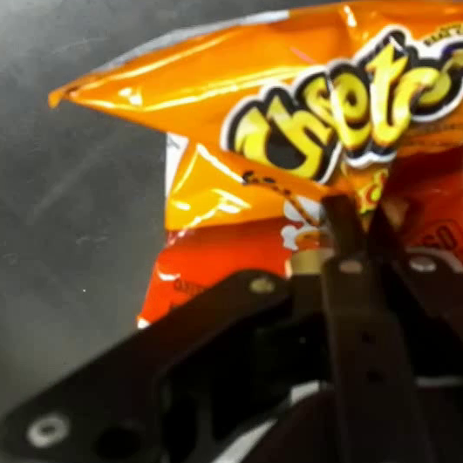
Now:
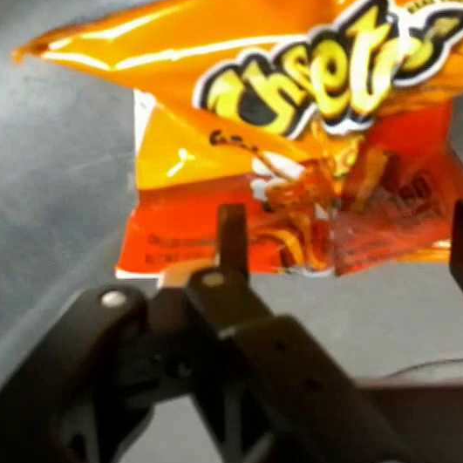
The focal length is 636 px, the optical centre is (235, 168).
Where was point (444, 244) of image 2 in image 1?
hidden
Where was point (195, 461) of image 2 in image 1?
hidden
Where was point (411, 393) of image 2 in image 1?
on the gripper
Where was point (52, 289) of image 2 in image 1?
[46, 134]
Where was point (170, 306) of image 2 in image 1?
on the gripper
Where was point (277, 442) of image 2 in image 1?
on the gripper
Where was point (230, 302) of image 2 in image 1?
on the gripper
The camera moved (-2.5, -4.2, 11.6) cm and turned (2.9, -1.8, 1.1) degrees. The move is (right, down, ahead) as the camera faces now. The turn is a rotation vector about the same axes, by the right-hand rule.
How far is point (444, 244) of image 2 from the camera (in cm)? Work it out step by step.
Match in image 1: hidden, so can't triangulate
Estimated depth ≈ 17.1 cm
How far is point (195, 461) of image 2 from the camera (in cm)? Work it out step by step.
Match in image 1: hidden, so can't triangulate
Estimated depth ≈ 26.6 cm
